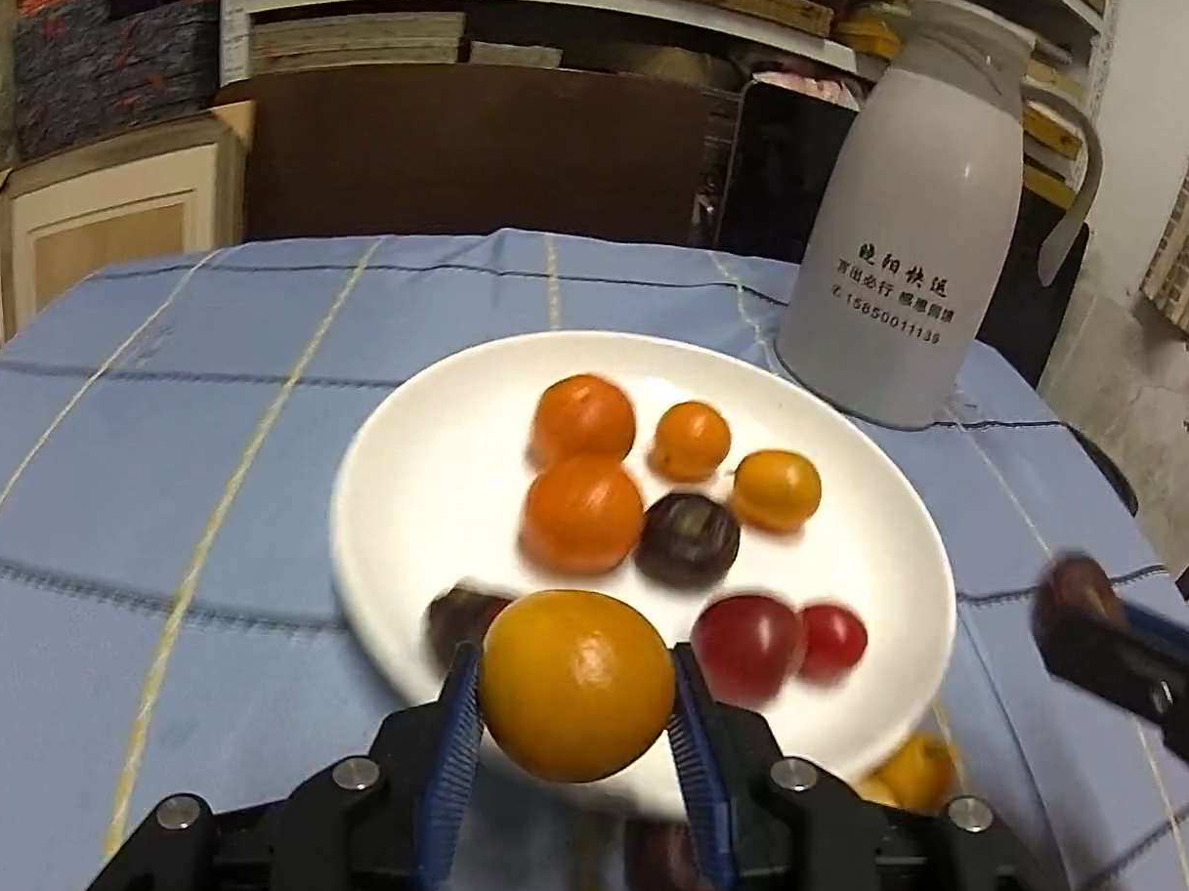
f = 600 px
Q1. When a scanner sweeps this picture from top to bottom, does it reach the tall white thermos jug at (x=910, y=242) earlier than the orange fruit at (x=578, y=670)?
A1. yes

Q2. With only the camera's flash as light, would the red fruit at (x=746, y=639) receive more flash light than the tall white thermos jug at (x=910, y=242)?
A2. yes

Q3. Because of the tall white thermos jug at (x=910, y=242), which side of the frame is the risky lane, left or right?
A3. right

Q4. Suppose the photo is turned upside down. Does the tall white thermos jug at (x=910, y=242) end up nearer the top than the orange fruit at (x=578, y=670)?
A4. no

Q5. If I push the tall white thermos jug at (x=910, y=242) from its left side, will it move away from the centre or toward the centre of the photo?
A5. away from the centre

